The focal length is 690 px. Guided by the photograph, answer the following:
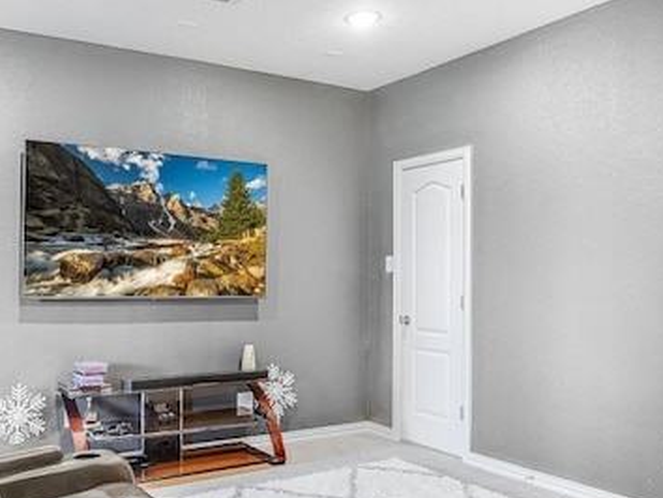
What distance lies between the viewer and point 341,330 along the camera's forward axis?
5.29 meters

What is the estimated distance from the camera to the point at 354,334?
5.36 meters

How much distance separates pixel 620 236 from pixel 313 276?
215 centimetres

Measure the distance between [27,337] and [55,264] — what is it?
0.47m

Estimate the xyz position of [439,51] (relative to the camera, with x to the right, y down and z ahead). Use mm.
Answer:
(678, -1274, 4632)

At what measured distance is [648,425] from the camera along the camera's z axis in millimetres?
3619

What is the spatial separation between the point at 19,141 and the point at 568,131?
319 cm

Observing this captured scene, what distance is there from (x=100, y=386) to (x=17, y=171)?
1378 millimetres

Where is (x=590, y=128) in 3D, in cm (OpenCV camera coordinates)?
(140, -65, 398)

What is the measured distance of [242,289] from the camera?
15.5ft

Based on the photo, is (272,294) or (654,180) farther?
(272,294)

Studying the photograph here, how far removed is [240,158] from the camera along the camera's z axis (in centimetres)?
487

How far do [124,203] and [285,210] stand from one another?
1.27m

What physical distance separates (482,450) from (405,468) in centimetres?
56

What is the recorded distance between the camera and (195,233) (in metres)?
4.55

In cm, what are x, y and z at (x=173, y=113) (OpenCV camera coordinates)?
(-107, -91, 457)

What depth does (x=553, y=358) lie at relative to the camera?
4094 millimetres

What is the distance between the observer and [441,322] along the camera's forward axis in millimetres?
4842

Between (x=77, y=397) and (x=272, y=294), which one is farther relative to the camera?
(x=272, y=294)

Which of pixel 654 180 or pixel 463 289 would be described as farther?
pixel 463 289

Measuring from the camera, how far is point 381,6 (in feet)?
12.6
